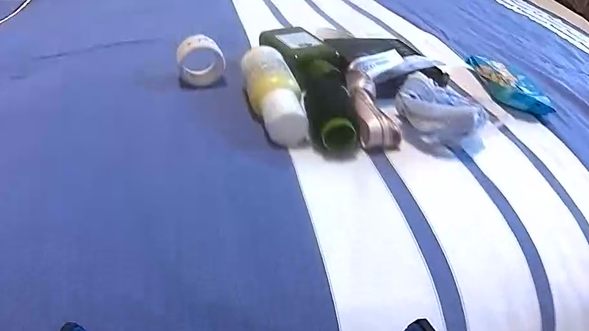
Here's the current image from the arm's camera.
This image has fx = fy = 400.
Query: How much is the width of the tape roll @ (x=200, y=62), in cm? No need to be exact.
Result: 3 cm
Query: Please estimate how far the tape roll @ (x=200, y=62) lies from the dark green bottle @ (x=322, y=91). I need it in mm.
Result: 93 mm
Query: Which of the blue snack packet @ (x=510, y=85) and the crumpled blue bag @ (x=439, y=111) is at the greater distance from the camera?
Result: the blue snack packet
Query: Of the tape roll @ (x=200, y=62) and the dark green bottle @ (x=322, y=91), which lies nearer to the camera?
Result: the dark green bottle
